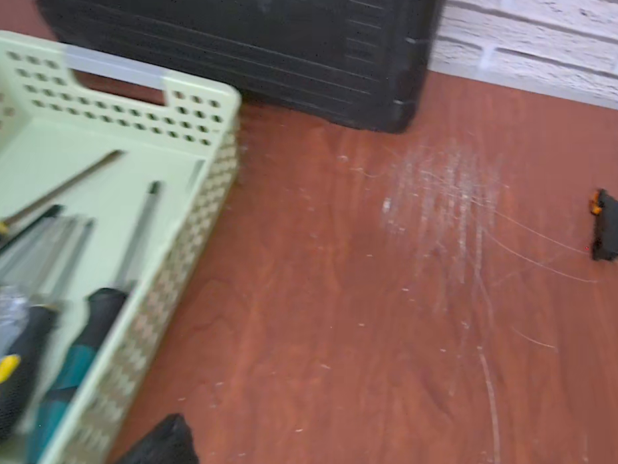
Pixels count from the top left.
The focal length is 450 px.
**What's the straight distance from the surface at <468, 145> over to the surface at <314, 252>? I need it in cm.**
20.7 cm

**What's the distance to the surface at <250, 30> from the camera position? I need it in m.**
0.407 m

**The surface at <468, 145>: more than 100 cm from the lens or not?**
no

